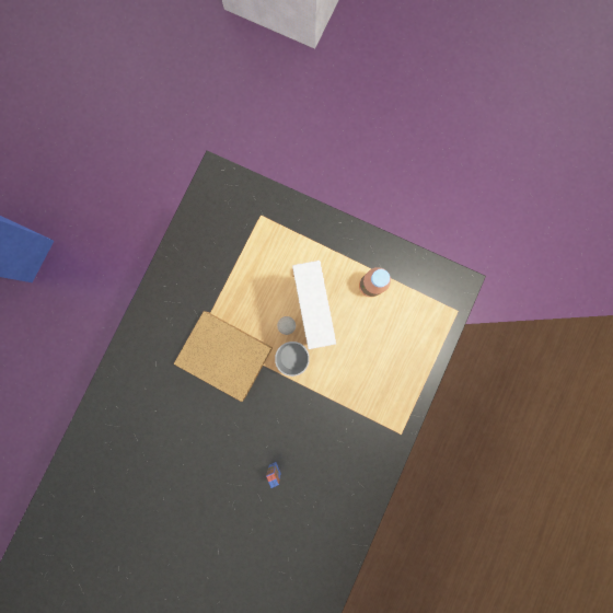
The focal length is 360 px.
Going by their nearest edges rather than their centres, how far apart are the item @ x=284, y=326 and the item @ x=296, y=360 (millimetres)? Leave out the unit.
15
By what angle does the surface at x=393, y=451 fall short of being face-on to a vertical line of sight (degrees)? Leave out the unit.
0
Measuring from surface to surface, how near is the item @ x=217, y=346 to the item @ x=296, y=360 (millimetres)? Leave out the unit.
15
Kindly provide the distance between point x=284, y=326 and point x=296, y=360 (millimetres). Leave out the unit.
75
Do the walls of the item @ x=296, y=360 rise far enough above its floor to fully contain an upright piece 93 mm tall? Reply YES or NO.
NO
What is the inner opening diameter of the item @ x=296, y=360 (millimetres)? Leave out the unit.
57
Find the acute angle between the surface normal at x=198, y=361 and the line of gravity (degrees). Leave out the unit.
0
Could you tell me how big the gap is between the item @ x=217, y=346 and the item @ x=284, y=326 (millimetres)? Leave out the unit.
34
